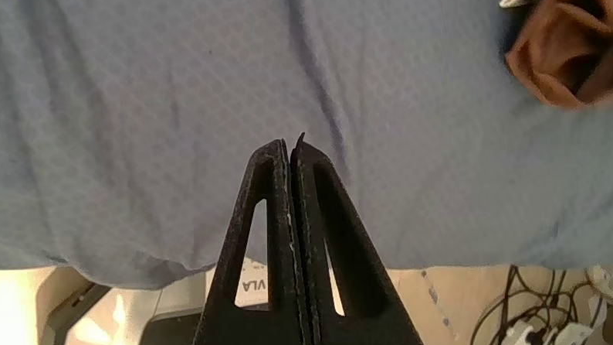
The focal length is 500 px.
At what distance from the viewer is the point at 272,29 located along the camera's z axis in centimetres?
25.8

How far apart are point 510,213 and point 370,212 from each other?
4.80 inches

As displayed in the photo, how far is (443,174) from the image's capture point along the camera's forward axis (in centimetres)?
35.2

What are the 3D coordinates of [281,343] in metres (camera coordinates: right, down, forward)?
(-0.004, 0.026, 0.076)

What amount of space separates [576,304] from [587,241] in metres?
1.002

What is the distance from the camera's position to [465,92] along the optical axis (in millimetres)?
343

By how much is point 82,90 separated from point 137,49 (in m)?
0.031

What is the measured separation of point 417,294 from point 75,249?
0.905m

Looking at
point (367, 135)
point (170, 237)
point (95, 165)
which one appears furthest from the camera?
point (367, 135)

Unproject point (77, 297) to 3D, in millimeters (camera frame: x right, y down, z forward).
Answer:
(-277, 151, 582)

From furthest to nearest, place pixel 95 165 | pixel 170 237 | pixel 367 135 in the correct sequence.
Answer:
pixel 367 135
pixel 170 237
pixel 95 165

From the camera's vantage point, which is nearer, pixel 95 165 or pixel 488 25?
pixel 95 165

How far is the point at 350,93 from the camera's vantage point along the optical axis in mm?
294

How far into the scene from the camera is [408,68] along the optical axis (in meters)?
0.314

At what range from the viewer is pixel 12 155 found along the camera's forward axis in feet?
0.648

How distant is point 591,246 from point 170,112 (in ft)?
1.251

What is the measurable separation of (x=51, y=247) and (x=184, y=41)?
0.118 m

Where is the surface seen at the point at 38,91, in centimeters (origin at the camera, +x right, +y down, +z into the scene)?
(-11.0, -3.3, 19.6)

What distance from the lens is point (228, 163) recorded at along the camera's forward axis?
0.260 m

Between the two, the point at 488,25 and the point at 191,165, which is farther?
the point at 488,25

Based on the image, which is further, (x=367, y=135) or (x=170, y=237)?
(x=367, y=135)

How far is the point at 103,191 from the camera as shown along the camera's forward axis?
0.732 feet

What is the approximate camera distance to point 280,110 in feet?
0.885
